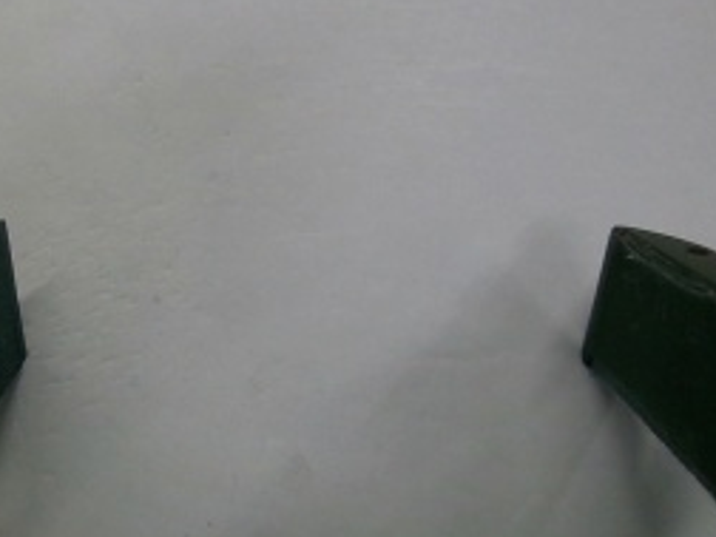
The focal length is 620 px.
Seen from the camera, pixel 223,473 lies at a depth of 88 mm.
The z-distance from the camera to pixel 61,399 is 89 mm.
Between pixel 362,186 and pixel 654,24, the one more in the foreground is pixel 362,186.
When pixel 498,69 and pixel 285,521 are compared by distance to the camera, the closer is pixel 285,521.
